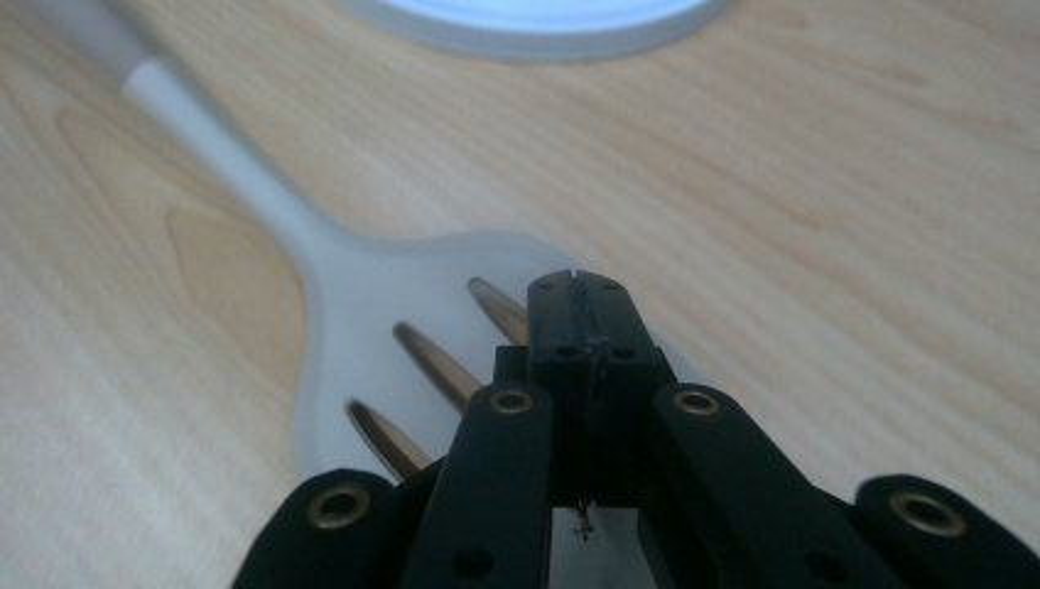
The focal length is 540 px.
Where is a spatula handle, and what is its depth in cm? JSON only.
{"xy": [96, 25], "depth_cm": 19.0}
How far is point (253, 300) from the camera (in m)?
0.143
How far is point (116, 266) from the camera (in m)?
0.145
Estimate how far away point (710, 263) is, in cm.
15.7
